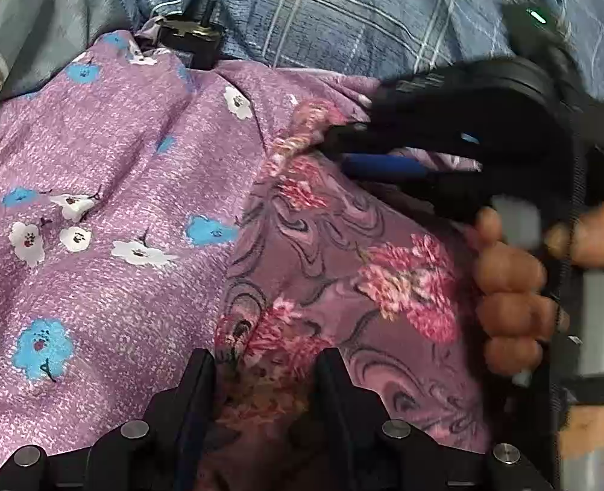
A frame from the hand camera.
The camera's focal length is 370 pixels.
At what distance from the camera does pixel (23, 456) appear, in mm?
Close to 54 mm.

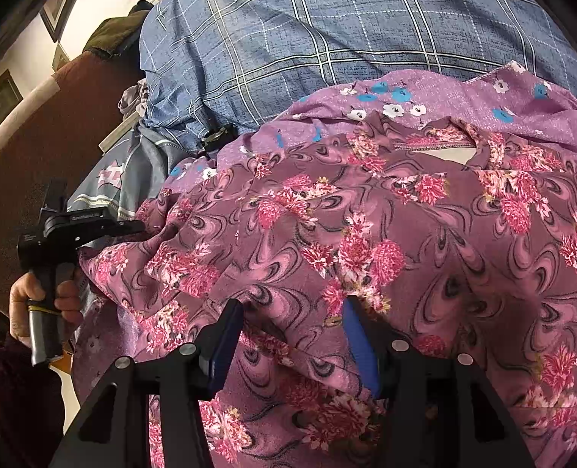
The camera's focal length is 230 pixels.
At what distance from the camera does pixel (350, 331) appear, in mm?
Close to 94 mm.

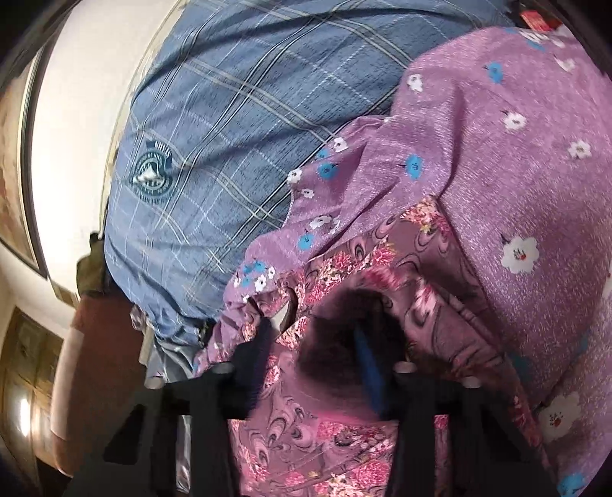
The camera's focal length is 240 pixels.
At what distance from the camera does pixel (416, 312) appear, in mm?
Close to 108 mm.

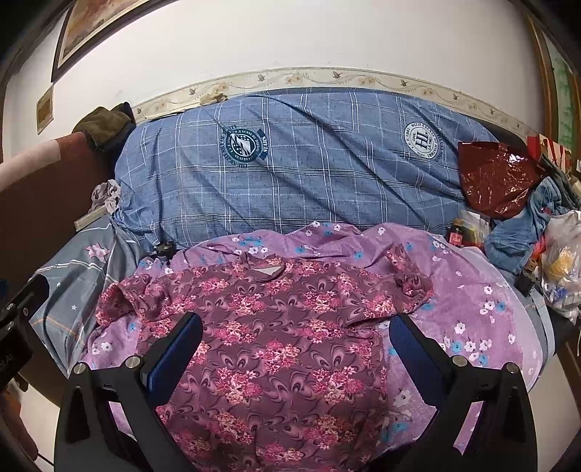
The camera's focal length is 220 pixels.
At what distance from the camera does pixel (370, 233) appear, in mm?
Close to 556 mm.

